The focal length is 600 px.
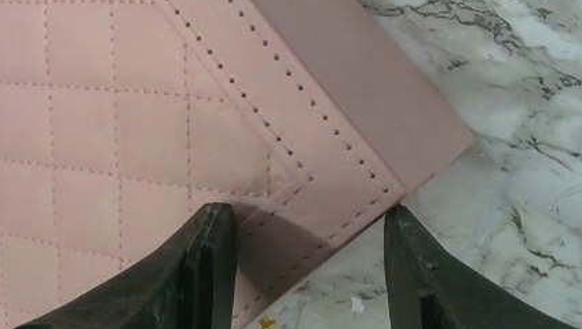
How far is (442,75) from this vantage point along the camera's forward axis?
0.227m

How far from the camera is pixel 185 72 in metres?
0.149

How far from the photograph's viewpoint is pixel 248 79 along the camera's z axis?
5.56 inches

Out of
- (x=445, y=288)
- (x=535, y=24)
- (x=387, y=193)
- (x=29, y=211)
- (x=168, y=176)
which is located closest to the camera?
(x=445, y=288)

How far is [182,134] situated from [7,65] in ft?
0.207

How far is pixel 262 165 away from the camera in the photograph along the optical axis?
5.67 inches

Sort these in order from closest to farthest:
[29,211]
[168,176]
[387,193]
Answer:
1. [387,193]
2. [168,176]
3. [29,211]

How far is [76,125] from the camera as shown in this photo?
0.553ft

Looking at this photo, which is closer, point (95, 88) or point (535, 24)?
point (95, 88)

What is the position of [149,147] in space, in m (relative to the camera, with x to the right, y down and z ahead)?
(-0.037, -0.004, 0.159)

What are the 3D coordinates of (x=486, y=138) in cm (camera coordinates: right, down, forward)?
(7.5, -1.0, 22.4)

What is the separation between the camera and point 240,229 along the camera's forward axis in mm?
150

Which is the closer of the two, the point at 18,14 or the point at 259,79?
the point at 259,79

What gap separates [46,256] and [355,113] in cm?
10.6

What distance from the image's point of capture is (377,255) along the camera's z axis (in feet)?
0.824

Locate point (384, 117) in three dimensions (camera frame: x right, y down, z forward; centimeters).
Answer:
(2.5, -1.2, 15.5)

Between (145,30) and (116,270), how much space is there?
0.067 m

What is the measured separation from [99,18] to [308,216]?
7.6cm

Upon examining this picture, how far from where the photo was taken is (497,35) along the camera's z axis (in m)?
0.216

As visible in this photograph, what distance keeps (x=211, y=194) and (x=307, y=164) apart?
0.029 metres

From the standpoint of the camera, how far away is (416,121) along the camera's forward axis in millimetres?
179

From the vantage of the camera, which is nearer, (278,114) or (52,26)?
(278,114)

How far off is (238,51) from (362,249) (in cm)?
13.6
